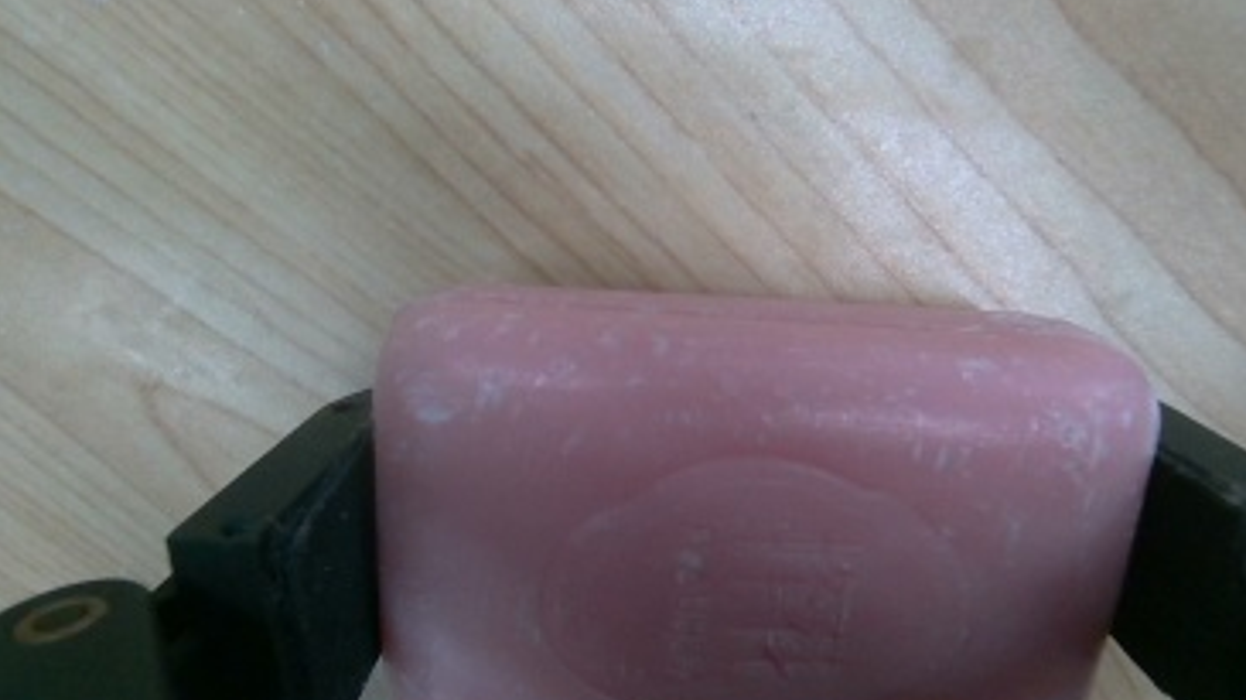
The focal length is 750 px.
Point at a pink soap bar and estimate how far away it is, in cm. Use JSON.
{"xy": [759, 510], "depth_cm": 6.4}
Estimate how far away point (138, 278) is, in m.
0.096
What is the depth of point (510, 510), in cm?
6.4
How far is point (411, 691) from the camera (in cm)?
7.3
